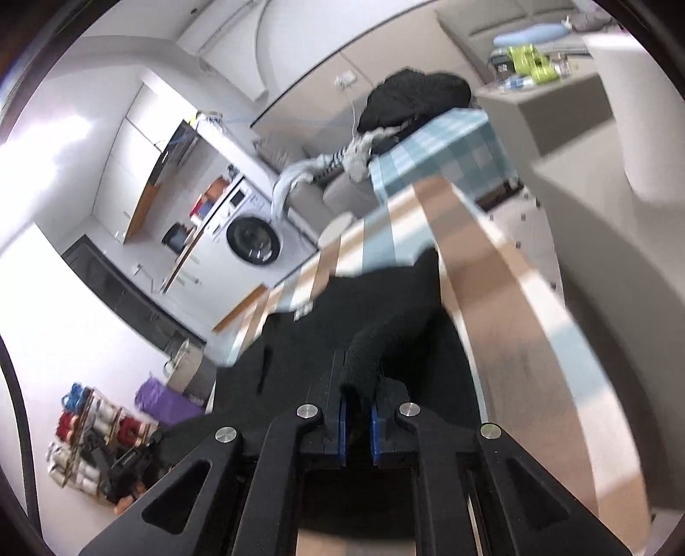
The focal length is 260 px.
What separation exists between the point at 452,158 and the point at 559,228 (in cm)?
79.8

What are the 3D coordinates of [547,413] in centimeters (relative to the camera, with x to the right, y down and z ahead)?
(13.2, 8.0, 12.8)

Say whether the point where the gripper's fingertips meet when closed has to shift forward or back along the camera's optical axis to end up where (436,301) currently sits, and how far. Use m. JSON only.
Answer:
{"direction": "forward", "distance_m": 0.127}

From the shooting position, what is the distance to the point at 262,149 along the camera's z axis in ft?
5.72

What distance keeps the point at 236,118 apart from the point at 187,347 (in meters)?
1.97

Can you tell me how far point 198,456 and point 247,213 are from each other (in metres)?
2.18

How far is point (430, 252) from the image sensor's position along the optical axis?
310 millimetres

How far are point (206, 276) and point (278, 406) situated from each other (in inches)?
103.89

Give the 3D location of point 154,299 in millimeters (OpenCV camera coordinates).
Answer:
(-2443, 48, 2531)

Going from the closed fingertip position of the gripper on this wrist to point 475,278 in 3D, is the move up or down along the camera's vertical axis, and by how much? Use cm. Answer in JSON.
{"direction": "up", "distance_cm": 5.4}

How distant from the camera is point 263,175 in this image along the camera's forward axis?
1.81m

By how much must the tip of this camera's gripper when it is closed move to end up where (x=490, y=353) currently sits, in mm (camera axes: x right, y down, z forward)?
(112, 11, 62)

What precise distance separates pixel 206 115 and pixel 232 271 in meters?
1.53

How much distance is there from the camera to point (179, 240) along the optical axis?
7.440 feet

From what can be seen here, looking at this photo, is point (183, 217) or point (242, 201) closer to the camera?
point (242, 201)

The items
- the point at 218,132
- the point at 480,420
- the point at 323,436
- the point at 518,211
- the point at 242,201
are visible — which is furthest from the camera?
the point at 242,201

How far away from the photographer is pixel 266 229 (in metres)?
1.98

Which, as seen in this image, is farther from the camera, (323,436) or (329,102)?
(329,102)

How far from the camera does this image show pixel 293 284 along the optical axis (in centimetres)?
62.7

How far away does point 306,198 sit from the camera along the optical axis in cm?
167.0

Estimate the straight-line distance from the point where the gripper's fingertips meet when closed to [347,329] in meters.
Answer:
0.21

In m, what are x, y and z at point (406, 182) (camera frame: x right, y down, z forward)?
(0.210, -0.448, 0.950)

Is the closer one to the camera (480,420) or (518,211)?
(480,420)

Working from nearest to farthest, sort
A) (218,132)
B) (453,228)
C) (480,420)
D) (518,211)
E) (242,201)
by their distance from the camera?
(480,420), (453,228), (518,211), (218,132), (242,201)

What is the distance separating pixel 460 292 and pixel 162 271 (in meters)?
3.62

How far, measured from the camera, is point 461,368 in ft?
0.62

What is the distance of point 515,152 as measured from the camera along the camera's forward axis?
60.1cm
